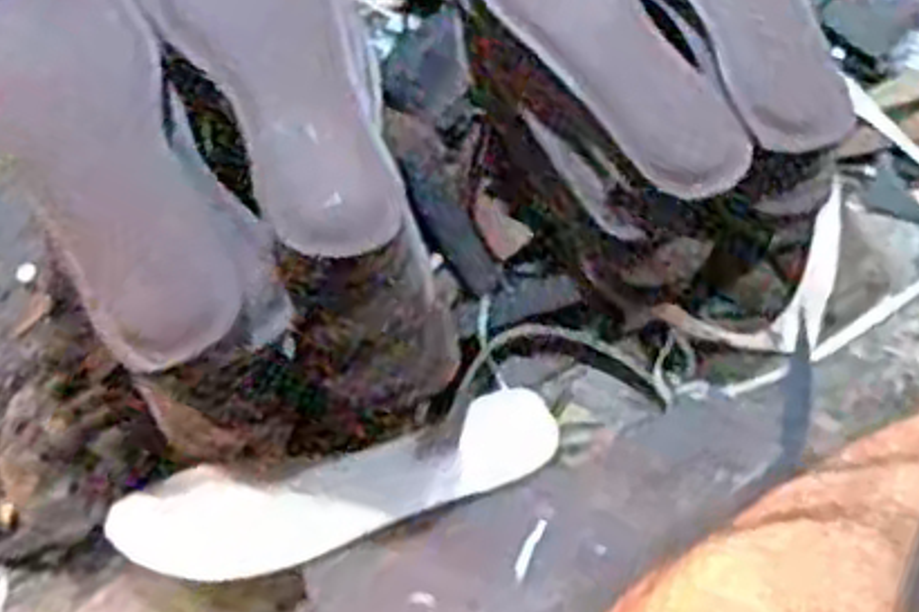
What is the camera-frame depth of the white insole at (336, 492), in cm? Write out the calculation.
Edges: (113, 549), (560, 436)
Actual size across the view ~ 24.0 cm
Size in the image = sqrt((560 - 113)**2 + (549 - 436)**2) = 461 px
Focal length ~ 1300 px
Distance from the camera = focal length * actual size / size in the image = 1300 * 24.0 / 461 = 67.7 cm
